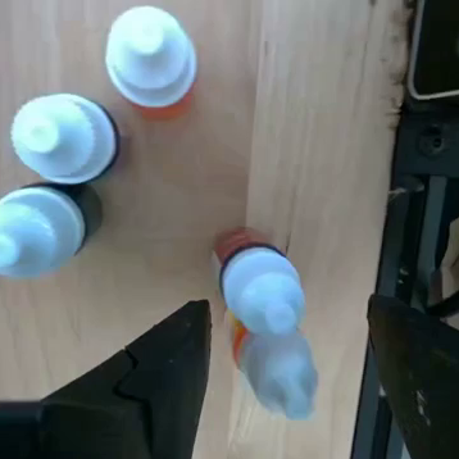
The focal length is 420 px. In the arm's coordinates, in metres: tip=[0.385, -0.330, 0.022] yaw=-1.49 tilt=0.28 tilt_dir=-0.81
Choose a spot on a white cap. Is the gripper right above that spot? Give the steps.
White cap: pixel (149, 53)
Spot straight below the gripper: (286, 307)
Gap right in the image ~ -0.034 m
Gap up in the image ~ 0.056 m
Image right, in the arm's axes = (cos(yaw), sin(yaw)) = (cos(-1.49), sin(-1.49)) = (0.081, -0.997)
Image up, in the arm's axes = (-sin(yaw), cos(yaw)) = (0.997, 0.081)
Move = gap right * image right + gap up * image up = -0.034 * (0.081, -0.997) + 0.056 * (0.997, 0.081) = (0.053, 0.038) m
New position = tip + move = (0.385, -0.330) + (0.053, 0.038) = (0.438, -0.292) m
Length of the move = sqrt(0.053**2 + 0.038**2) = 0.065 m
Lined up (within 0.02 m)? 0.065 >= 0.02, so no
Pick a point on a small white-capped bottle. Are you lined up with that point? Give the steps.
Small white-capped bottle: pixel (258, 275)
Spot straight below the gripper: (286, 307)
Gap right in the image ~ -0.013 m
Gap up in the image ~ 0.015 m
Image right, in the arm's axes = (cos(yaw), sin(yaw)) = (cos(-1.49), sin(-1.49)) = (0.081, -0.997)
Image up, in the arm's axes = (-sin(yaw), cos(yaw)) = (0.997, 0.081)
Move = gap right * image right + gap up * image up = -0.013 * (0.081, -0.997) + 0.015 * (0.997, 0.081) = (0.014, 0.014) m
New position = tip + move = (0.385, -0.330) + (0.014, 0.014) = (0.399, -0.316) m
Length of the move = sqrt(0.014**2 + 0.014**2) = 0.01980 m
Lined up (within 0.02 m)? 0.01980 < 0.02, so yes
